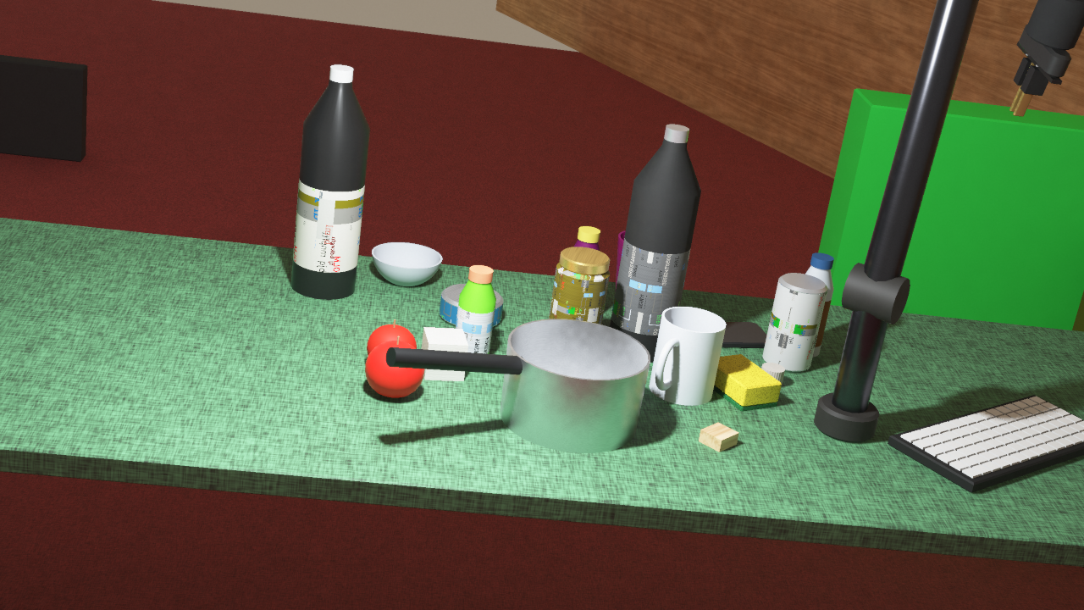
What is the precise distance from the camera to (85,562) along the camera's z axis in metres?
2.501

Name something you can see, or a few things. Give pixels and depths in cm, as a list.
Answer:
- keyboard (995, 442): 187.5 cm
- sponge (745, 384): 189.3 cm

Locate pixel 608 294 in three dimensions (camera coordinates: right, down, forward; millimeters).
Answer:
(97, -15, 2204)

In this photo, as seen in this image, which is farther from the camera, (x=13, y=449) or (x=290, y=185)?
(x=290, y=185)

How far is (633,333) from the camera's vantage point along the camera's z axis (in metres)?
1.983

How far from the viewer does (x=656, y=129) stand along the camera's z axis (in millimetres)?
5504

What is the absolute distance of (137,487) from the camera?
2.740 metres

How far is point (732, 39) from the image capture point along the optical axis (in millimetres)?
5618

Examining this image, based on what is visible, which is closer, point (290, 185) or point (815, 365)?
point (815, 365)

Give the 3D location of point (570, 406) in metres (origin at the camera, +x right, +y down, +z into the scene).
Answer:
(0.032, 0.115, 1.710)

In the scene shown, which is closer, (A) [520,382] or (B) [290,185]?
(A) [520,382]

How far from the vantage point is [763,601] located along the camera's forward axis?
267.2 centimetres

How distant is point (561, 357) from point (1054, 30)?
0.828 metres

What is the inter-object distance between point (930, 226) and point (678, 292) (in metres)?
1.167

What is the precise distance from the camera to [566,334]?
1.855 m

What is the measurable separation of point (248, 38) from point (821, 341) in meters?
4.270

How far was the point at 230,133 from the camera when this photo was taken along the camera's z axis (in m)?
4.764

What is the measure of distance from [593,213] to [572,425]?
2838mm
